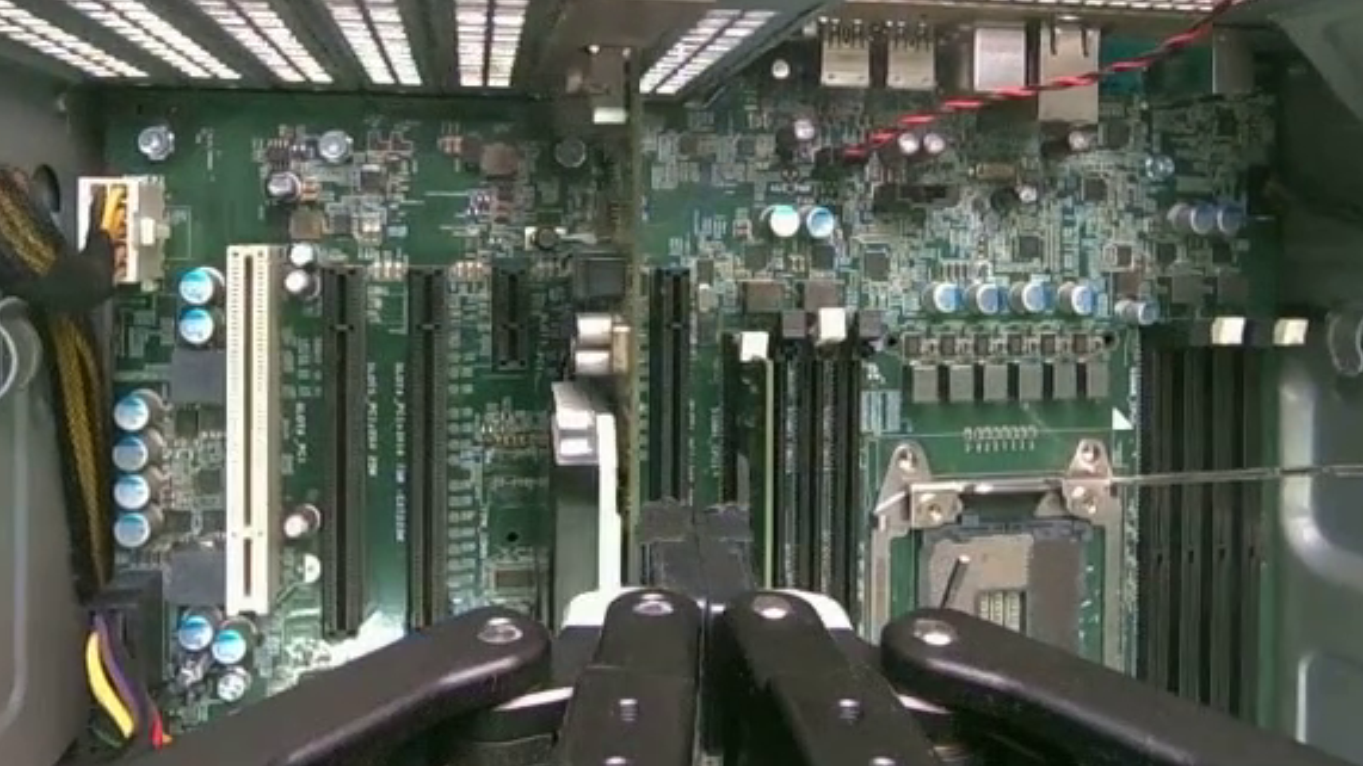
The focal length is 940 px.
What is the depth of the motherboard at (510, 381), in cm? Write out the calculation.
Actual span ~ 27.5 cm
Edges: (117, 405), (1139, 343)
Span in the image = sqrt((1139 - 117)**2 + (405 - 343)**2) = 1024 px
Depth = focal length * actual span / span in the image = 940 * 27.5 / 1024 = 25.2 cm
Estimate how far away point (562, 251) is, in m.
0.245
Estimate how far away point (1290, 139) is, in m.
0.278
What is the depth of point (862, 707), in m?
0.088
